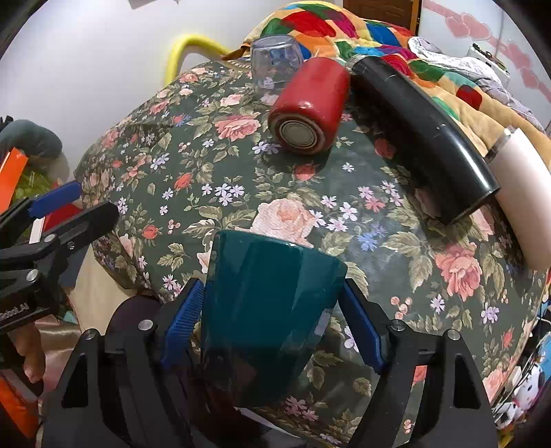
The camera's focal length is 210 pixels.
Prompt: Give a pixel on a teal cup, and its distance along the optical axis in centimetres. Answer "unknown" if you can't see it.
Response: (265, 310), 9 centimetres

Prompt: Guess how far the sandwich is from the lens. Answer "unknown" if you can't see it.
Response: unknown

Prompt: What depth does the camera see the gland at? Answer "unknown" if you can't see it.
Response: unknown

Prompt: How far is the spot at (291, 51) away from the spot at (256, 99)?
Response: 9 centimetres

